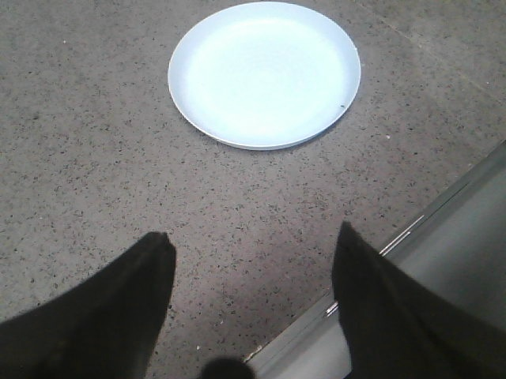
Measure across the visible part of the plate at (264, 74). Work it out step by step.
Physical size ≈ 18.2 cm
Edge pixels: (168, 75), (360, 75)
Size in the image = 360 − 168 = 192 px
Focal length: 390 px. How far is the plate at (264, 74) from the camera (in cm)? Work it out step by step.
Distance from the camera = focal length × physical size / size in the image = 390 × 18.2 / 192 = 37.0 cm
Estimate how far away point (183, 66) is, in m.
0.39
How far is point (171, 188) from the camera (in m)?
0.34
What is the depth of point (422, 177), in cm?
32.7
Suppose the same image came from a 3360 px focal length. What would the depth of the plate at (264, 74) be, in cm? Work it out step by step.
Distance from the camera = focal length × physical size / size in the image = 3360 × 18.2 / 192 = 318.5 cm
